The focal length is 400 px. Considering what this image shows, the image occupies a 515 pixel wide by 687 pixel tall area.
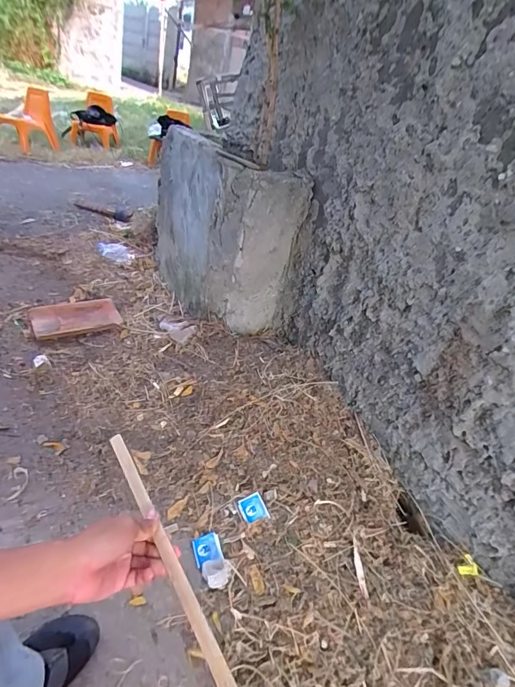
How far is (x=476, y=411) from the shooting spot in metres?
0.88

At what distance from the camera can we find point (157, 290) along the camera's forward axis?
1680 mm

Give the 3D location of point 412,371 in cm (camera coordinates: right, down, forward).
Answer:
(39.8, 7.2, 102.1)

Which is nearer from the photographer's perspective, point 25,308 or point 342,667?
point 342,667

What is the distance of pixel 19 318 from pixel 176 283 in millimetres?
590

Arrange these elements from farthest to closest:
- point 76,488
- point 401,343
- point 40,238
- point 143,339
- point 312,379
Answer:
point 40,238
point 143,339
point 312,379
point 401,343
point 76,488

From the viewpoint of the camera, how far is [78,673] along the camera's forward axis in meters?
0.66

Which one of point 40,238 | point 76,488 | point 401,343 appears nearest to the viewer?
point 76,488

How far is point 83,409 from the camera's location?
3.710ft

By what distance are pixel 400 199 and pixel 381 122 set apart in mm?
205

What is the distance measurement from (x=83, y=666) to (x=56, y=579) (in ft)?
1.41

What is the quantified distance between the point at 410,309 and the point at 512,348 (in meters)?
0.26

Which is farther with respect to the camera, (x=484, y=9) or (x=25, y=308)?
(x=25, y=308)

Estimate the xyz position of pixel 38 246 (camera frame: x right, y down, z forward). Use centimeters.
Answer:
(-102.2, -45.2, 185.3)

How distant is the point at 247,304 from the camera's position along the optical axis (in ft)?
4.60

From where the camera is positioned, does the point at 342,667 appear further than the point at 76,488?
No

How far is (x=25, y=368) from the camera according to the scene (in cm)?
121.8

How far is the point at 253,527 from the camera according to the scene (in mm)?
922

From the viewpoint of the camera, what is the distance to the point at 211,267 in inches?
53.22

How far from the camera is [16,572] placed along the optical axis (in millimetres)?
374

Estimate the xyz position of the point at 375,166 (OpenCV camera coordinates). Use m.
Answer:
(0.307, -0.460, 1.032)

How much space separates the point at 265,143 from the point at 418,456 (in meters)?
1.09

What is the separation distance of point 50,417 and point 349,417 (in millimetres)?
853
